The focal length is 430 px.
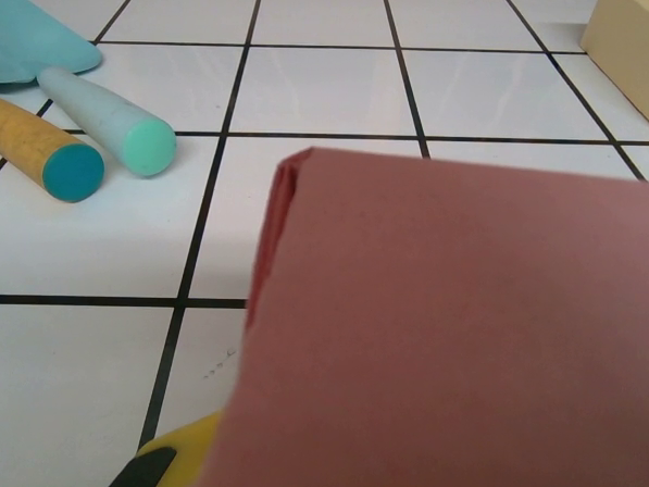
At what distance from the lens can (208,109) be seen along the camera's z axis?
231mm

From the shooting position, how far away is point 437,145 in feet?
0.70

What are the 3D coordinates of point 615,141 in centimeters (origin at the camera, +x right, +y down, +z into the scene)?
(15.0, -5.2, 22.1)

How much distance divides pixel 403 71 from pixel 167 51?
15.0cm

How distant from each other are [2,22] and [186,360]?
245 mm

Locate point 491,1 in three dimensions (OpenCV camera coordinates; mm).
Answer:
(134, -193, 342)

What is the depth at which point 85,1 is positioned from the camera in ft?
1.06

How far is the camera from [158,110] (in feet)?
0.75

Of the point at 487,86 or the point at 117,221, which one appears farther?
the point at 487,86

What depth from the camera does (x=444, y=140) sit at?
0.711 ft

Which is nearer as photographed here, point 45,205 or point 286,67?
point 45,205

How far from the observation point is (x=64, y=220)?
6.84 inches

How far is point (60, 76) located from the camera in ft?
0.71

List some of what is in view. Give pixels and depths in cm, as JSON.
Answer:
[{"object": "orange handle", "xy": [34, 149], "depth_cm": 16.7}, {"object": "pale blue handle", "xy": [110, 122], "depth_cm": 17.7}]

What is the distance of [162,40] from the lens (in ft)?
0.93

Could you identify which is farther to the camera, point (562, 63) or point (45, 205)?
point (562, 63)

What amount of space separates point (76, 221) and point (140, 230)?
0.092 ft

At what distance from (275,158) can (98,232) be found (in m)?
0.08
